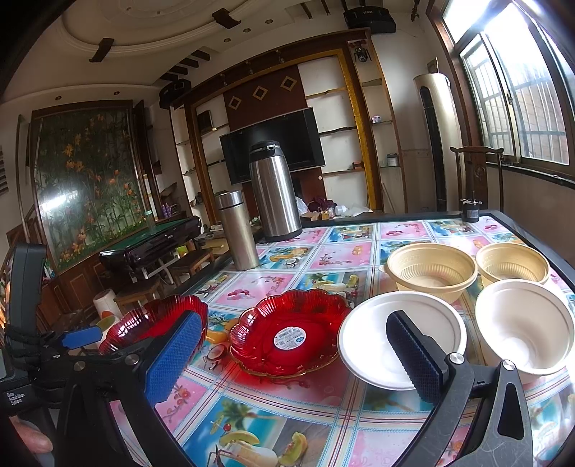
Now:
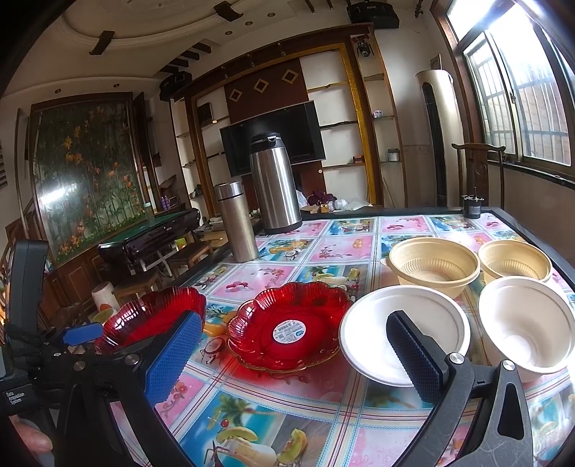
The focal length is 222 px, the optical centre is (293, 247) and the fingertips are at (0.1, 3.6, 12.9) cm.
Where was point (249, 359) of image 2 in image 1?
[251, 365]
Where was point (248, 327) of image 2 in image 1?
[249, 334]
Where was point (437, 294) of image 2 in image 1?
[434, 300]
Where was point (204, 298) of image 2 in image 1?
[206, 306]
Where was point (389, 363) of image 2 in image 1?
[387, 367]
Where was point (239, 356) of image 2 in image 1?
[241, 363]
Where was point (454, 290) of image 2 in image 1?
[451, 295]
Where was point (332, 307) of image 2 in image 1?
[331, 314]
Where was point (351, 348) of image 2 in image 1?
[349, 354]
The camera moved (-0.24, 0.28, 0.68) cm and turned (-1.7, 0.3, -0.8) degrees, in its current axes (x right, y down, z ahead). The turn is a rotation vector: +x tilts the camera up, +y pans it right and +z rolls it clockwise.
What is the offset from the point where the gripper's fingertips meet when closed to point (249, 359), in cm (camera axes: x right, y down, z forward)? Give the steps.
Match in image 1: (251, 365)
Lens distortion: too large to triangulate
Depth by eye ~ 21.4 cm
Right of the camera ~ -4.7 cm
Down from the camera ~ 12.2 cm
Offset = (right, down, depth) - fingertips = (-4.7, 12.2, 21.4) - (0.1, 3.6, 12.9) = (-4.8, 8.6, 8.5) cm
Between the fingers? no
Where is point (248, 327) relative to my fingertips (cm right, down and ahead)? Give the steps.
Match in image 1: (249, 334)
Lens distortion: small
With the camera's turn undone = (249, 334) rotated by (1.7, -0.3, 0.8) degrees = (247, 326)
Shift in x = 247 - 248 = -1 px, too small to triangulate
Depth by eye ~ 27.6 cm
Right of the camera ~ -6.0 cm
Down from the camera ~ 10.7 cm
Offset = (right, down, depth) - fingertips = (-6.0, 10.7, 27.6) - (0.1, 3.6, 12.9) = (-6.1, 7.1, 14.7) cm
Between the fingers? no
